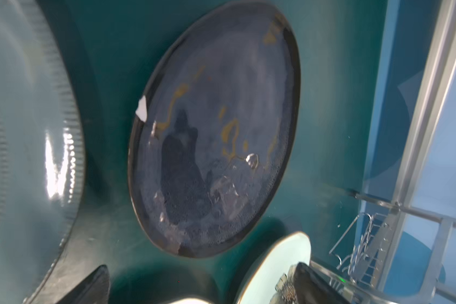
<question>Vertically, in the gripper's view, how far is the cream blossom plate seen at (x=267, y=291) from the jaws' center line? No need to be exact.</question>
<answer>Down by 0.20 m</answer>
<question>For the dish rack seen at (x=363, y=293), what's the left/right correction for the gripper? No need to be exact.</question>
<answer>Right by 0.23 m</answer>
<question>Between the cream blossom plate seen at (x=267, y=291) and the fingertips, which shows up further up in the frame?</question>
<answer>The fingertips</answer>
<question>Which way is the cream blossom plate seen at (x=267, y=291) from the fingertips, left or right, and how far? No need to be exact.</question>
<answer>Right by 0.10 m</answer>
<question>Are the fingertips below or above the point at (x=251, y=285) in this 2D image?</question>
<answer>Above</answer>
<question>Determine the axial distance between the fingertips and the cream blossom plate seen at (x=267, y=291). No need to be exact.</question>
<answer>0.11 m</answer>
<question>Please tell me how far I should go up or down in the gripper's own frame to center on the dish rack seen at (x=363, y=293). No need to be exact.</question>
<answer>Down by 0.17 m</answer>
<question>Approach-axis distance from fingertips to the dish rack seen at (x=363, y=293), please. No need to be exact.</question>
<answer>0.09 m</answer>
